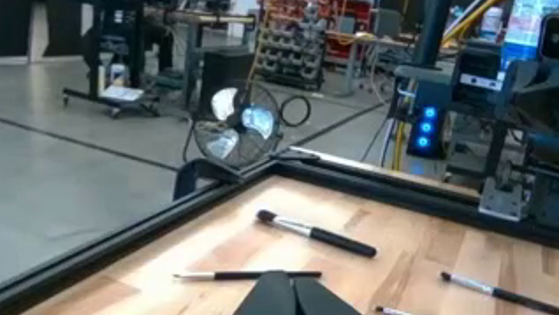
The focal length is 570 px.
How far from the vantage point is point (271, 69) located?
3.413m

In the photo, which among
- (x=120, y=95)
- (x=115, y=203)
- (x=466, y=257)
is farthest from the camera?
(x=120, y=95)

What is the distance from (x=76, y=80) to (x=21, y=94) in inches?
16.60

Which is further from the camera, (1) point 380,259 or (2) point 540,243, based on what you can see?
(2) point 540,243

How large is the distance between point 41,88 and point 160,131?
877 millimetres

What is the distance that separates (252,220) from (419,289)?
5.71 inches

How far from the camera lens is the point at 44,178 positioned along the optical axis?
2.154 meters

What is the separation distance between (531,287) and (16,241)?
5.382 feet

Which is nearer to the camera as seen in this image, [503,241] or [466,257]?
[466,257]

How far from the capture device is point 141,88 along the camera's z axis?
340.1 centimetres

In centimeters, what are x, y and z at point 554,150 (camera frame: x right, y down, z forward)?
(25.2, -0.6, 53.8)

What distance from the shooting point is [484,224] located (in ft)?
1.781

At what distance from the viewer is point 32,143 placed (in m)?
2.450

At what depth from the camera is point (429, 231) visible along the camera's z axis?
0.504 m

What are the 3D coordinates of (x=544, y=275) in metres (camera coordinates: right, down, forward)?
(0.212, 0.095, 0.463)

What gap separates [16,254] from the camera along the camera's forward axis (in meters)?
1.658

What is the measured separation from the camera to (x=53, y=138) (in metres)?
2.551

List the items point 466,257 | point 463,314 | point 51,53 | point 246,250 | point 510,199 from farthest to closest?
point 51,53, point 510,199, point 466,257, point 246,250, point 463,314

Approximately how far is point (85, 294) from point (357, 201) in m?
0.279

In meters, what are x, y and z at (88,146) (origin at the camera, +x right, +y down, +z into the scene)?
(-0.862, -0.047, 2.528)

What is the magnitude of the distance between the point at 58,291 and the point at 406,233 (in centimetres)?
29.0

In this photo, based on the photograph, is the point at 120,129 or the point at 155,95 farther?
the point at 155,95

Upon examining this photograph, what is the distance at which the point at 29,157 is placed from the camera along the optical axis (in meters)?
2.325
